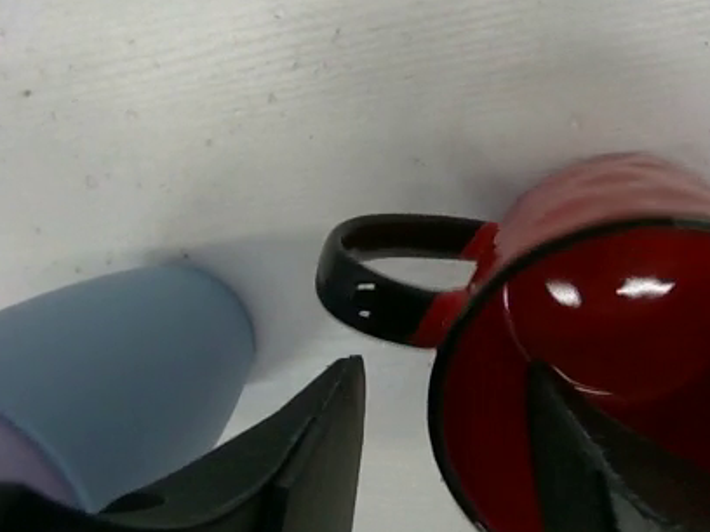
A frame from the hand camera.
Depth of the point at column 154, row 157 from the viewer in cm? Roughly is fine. About 24 cm.
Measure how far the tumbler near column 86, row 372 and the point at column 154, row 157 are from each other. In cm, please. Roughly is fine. I get 9 cm.
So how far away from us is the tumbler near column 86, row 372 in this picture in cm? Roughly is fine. 17 cm from the camera.
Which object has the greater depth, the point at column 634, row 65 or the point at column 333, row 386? The point at column 634, row 65, by depth.
